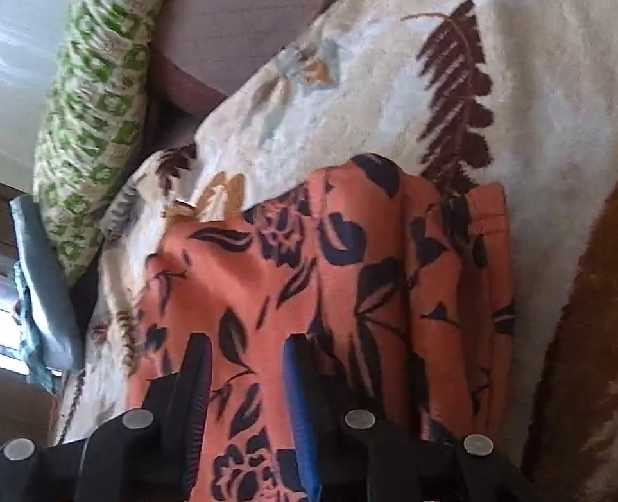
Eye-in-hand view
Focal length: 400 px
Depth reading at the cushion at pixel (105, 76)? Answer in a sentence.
Looking through the camera, the cushion at pixel (105, 76) is about 40.6 cm away.
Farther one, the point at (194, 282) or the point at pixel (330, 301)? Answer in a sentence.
Checking the point at (194, 282) against the point at pixel (330, 301), the farther from the camera turns out to be the point at (194, 282).
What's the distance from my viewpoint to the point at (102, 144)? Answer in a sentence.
From the viewpoint of this photo, the point at (102, 144) is 47.5 cm away.
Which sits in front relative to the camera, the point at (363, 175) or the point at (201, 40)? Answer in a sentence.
Of the two, the point at (363, 175) and the point at (201, 40), the one nearest the camera is the point at (363, 175).
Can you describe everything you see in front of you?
An orange cloth item with a dark floral print lies on a cream blanket with brown leaf designs. A green and white patterned cushion or bolster and a plain brownish padded surface are behind it, with some bluish cloth at the left. My two black gripper fingers reach in from the bottom.
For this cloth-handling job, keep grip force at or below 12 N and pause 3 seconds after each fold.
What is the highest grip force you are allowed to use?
12 N
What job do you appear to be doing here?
I appear to be handling or folding a piece of patterned cloth on a blanket.
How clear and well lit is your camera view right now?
The view is somewhat soft and dim indoors, with a brighter patch at the left edge.
